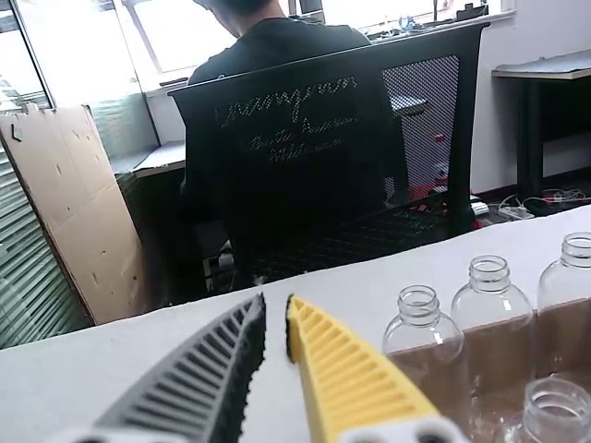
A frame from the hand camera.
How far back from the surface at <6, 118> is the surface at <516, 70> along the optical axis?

966 millimeters

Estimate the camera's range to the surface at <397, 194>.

689 millimeters

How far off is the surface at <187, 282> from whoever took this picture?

1646 millimeters

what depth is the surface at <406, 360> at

200 millimeters

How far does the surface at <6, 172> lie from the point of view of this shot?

775 millimeters

